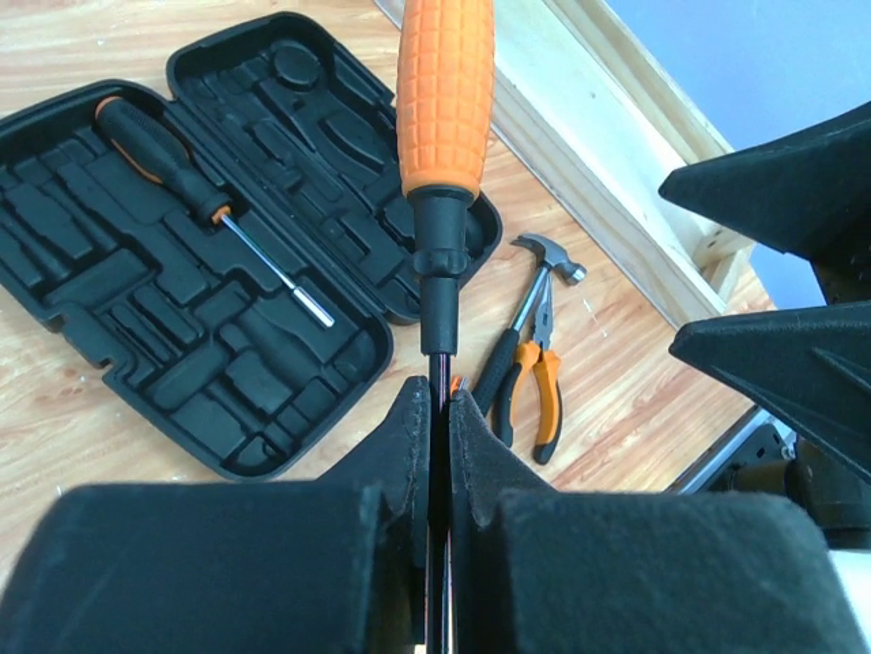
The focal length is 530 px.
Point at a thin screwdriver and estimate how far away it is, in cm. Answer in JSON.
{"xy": [146, 143], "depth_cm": 32.7}
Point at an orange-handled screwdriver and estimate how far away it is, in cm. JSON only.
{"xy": [445, 44], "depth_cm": 13.2}
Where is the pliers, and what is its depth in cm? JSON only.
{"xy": [534, 354], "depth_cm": 43.0}
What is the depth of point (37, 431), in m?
0.284
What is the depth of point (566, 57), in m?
0.620
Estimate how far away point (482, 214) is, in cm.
45.0
